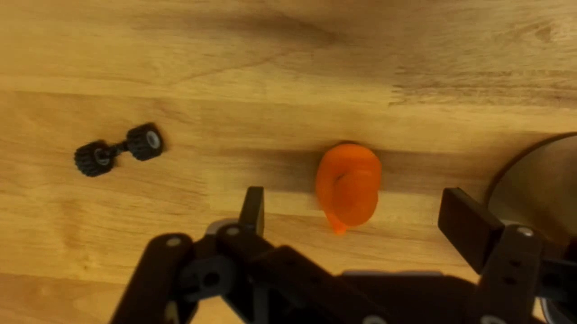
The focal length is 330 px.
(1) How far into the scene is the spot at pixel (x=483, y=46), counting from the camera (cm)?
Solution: 17.1 centimetres
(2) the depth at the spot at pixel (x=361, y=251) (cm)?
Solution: 23.3 centimetres
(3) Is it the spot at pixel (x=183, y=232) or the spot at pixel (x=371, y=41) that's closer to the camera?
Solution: the spot at pixel (x=371, y=41)
